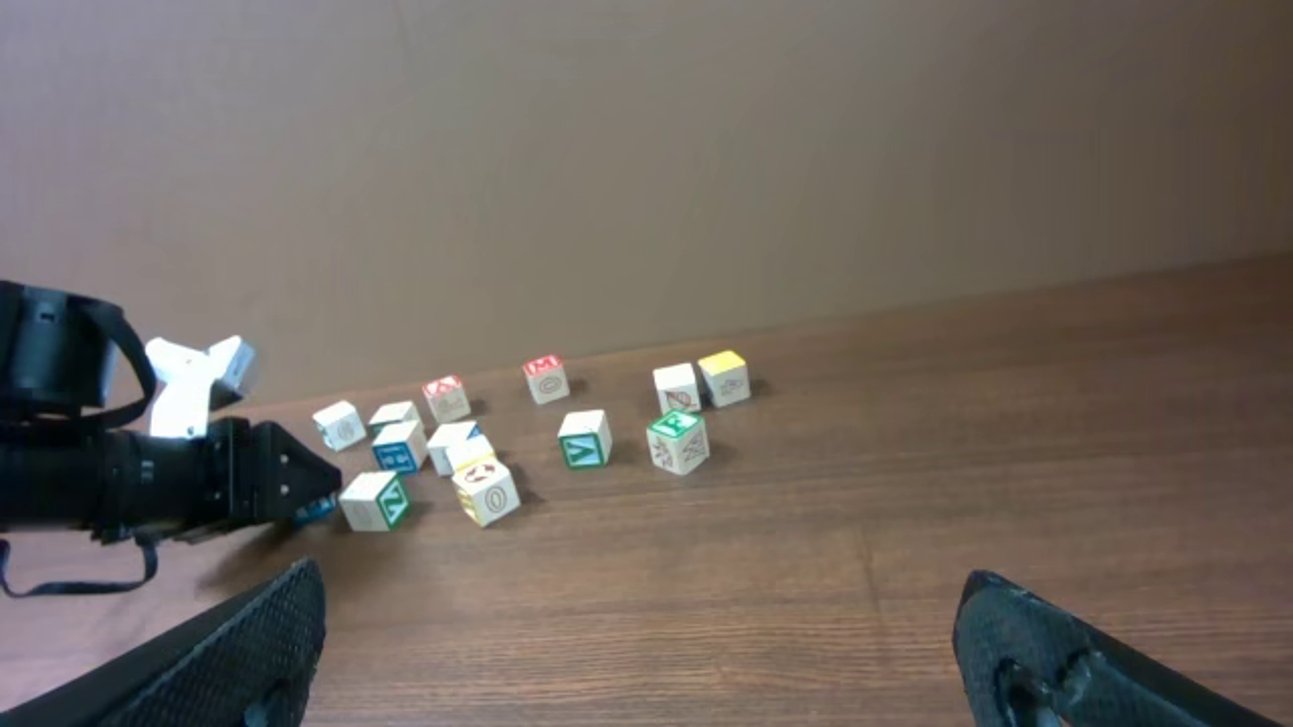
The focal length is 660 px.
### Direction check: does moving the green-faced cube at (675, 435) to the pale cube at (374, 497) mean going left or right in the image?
left

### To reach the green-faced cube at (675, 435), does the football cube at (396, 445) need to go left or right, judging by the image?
right

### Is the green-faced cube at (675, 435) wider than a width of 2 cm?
yes

